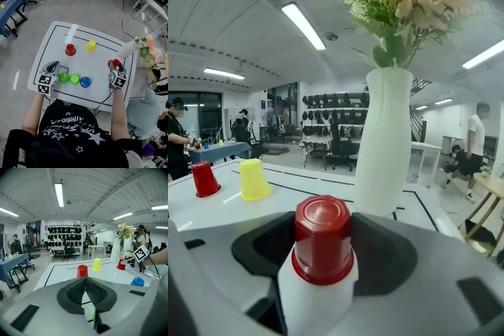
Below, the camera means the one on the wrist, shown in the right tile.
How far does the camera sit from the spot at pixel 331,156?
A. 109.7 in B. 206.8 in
A
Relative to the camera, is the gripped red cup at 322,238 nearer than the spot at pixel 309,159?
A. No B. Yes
B
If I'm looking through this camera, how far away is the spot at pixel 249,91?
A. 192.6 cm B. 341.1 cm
B
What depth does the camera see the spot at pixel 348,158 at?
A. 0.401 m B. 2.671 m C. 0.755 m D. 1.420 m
B
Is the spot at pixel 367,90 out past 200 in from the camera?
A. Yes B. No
B
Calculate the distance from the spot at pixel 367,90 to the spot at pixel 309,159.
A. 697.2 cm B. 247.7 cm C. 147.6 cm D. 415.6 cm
B
